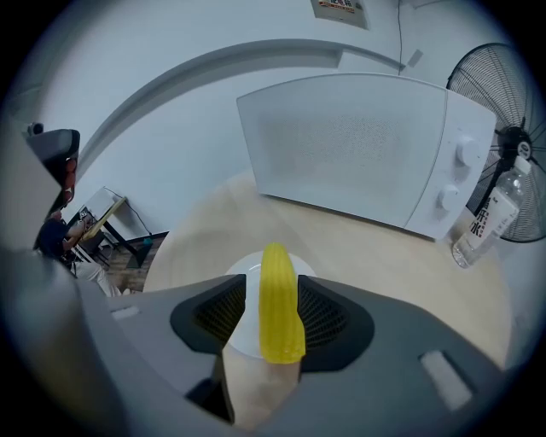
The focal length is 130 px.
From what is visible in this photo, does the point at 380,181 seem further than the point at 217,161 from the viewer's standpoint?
No

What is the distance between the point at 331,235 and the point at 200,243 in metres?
0.285

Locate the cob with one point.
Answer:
(278, 303)

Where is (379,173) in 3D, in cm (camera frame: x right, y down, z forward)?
(16.8, -6.4, 16.5)

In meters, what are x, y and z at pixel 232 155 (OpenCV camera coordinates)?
(-0.339, -0.491, 1.000)

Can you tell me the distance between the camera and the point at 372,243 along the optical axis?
0.199 m

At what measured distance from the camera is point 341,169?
19.9cm

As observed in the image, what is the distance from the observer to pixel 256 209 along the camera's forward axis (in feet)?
1.101

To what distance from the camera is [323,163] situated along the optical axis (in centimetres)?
21.1

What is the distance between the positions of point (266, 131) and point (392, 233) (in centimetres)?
32.5

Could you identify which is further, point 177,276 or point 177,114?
point 177,114

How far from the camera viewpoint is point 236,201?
1.262 ft

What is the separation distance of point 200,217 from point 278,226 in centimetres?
24.5

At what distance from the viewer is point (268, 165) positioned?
0.925 ft

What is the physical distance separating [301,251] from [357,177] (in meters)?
0.160

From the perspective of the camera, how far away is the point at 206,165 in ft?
3.339

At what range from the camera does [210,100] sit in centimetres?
70.7

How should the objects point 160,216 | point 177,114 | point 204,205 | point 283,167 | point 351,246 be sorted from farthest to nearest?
point 160,216 → point 177,114 → point 204,205 → point 283,167 → point 351,246
